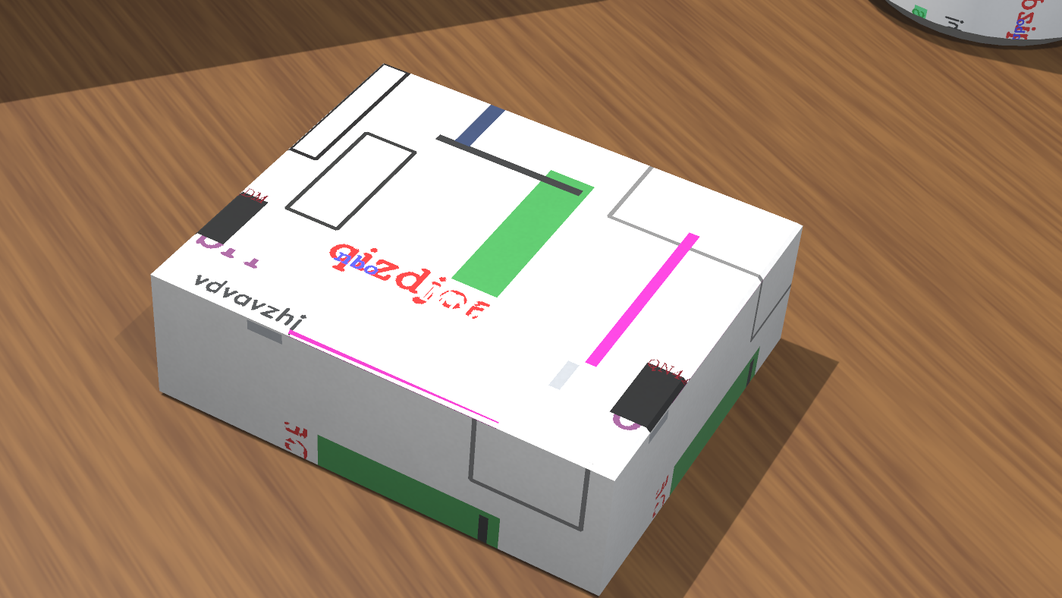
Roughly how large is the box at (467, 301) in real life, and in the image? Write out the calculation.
Physical size ≈ 9.9 cm
Edge pixels: (238, 195), (721, 420)
Size in the image = √((721 − 238)² + (420 − 195)²) = 533 px
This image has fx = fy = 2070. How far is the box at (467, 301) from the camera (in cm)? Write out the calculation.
Depth = focal length × physical size / size in the image = 2070 × 9.9 / 533 = 38.4 cm
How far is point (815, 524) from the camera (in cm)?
37.3
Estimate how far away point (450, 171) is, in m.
0.394
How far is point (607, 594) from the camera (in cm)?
35.8
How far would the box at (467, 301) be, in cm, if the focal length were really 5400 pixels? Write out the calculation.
Depth = focal length × physical size / size in the image = 5400 × 9.9 / 533 = 100.3 cm
